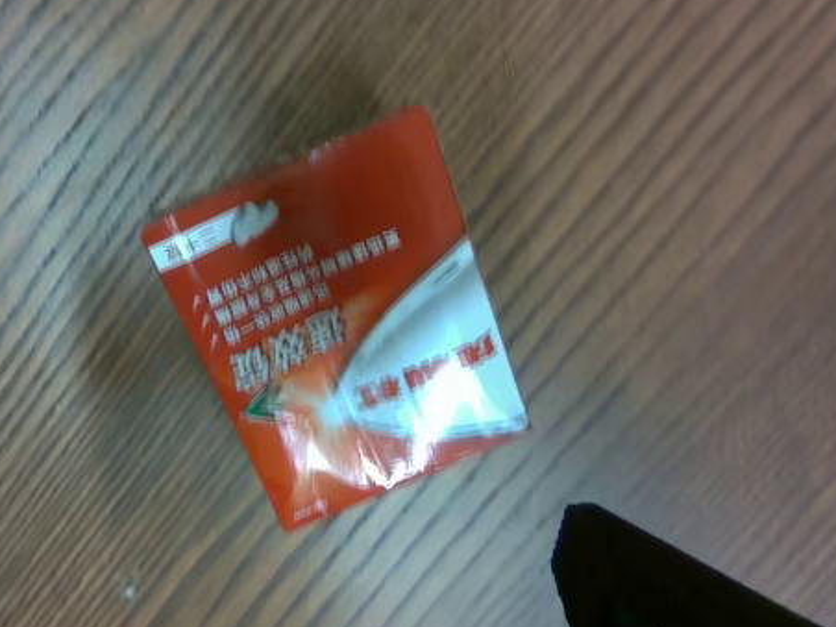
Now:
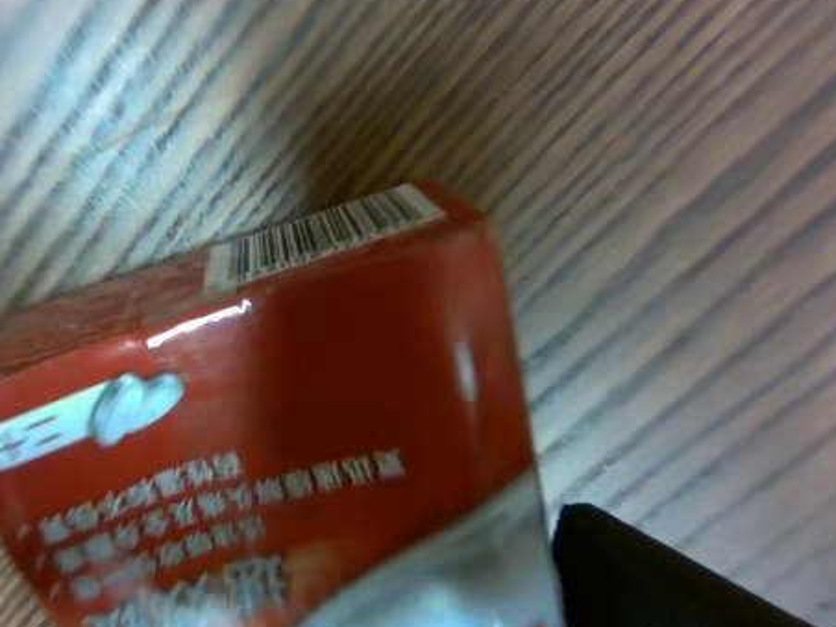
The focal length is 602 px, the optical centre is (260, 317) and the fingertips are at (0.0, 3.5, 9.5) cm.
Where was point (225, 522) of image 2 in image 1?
[305, 289]
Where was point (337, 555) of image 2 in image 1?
[369, 303]
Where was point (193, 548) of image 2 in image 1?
[288, 307]
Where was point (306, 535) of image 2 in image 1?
[350, 291]
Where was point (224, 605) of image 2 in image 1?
[309, 345]
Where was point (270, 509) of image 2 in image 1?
[330, 277]
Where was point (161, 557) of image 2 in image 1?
[272, 314]
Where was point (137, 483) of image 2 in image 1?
[256, 267]
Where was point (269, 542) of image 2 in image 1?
[331, 299]
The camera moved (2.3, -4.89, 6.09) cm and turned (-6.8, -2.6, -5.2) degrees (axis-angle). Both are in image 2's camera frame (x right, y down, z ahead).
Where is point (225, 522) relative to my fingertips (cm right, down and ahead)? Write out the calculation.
In image 1: (305, 289)
Lens distortion: small
Without the rotation = (305, 289) rotated by (6.8, 2.6, 5.2) degrees = (339, 222)
Parallax in y = 222 - 522 = -300 px
Pixels from centre = 222 - 317 = -95 px
Depth = (focal length × move down - pixels from centre × move ahead) / parallax = (602 × (-4.89) - (-95) × 6.09) / (-300) = (-2943.78 - (-578.55)) / (-300) = -2365.23 / (-300) = 7.9 cm
Right of the camera = (x - centre x) × depth / focal length = (225 - 260) × 7.9 / 602 = -0.5 cm
Down from the camera = (y - centre y) × depth / focal length = (522 - 317) × 7.9 / 602 = 2.7 cm
Offset = (right, down, depth) - fingertips = (-0.5, 2.7, 7.9) - (0.0, 3.5, 9.5) = (-0.5, -0.8, -1.6) cm
Between the fingers? maybe
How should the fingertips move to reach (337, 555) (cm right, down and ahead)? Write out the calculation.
In image 1: (369, 303)
Lens distortion: small
Without the rotation = (369, 303) rotated by (6.8, 2.6, 5.2) degrees = (403, 242)
Parallax in y = 242 - 555 = -313 px
Pixels from centre = 242 - 317 = -75 px
Depth = (focal length × move down - pixels from centre × move ahead) / parallax = (602 × (-4.89) - (-75) × 6.09) / (-313) = (-2943.78 - (-456.75)) / (-313) = -2487.03 / (-313) = 7.9 cm
Right of the camera = (x - centre x) × depth / focal length = (337 - 260) × 7.9 / 602 = 1.0 cm
Down from the camera = (y - centre y) × depth / focal length = (555 - 317) × 7.9 / 602 = 3.1 cm
Offset = (right, down, depth) - fingertips = (1.0, 3.1, 7.9) - (0.0, 3.5, 9.5) = (1.0, -0.4, -1.6) cm
Between the fingers? yes
